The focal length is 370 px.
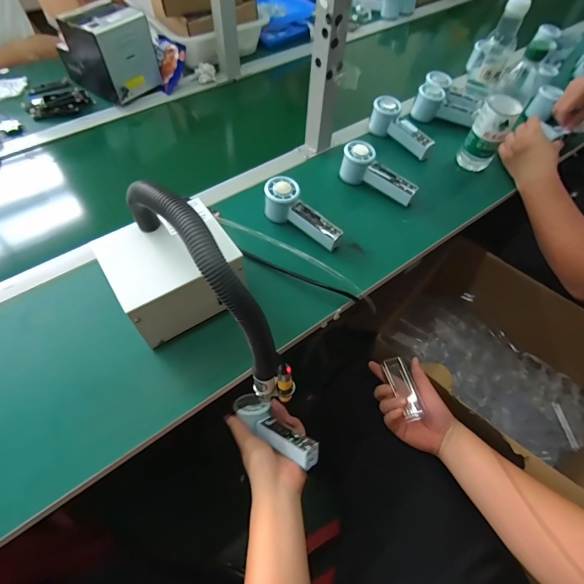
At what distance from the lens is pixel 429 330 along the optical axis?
0.987 meters

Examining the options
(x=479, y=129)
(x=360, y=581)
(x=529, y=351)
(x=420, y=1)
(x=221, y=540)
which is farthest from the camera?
(x=420, y=1)

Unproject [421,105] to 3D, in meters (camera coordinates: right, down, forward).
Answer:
(0.290, -0.419, 0.824)

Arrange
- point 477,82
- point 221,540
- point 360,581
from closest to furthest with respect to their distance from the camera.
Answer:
point 360,581 < point 221,540 < point 477,82

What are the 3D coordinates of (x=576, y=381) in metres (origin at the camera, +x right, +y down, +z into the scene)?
(0.733, 0.232, 0.949)

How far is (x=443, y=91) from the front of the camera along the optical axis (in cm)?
81.0

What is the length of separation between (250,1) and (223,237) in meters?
0.795

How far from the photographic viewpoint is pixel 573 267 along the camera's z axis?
2.287 ft

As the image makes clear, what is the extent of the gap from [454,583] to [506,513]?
111 mm

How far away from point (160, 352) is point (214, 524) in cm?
32.6

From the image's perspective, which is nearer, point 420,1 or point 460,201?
point 460,201

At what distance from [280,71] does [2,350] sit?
92.9 centimetres

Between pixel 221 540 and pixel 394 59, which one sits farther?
pixel 394 59

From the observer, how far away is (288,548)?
1.394 ft

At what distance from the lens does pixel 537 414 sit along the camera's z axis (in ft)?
2.929

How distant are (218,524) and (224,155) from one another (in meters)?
0.943

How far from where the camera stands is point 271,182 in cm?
61.8

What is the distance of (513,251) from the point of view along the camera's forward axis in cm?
87.0

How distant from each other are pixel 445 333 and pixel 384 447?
0.435 metres

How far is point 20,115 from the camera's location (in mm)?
789

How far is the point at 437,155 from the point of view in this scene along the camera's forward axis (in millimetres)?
775

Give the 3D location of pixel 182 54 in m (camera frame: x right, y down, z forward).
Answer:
(-0.253, -0.546, 0.842)

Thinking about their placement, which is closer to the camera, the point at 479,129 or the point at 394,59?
the point at 479,129
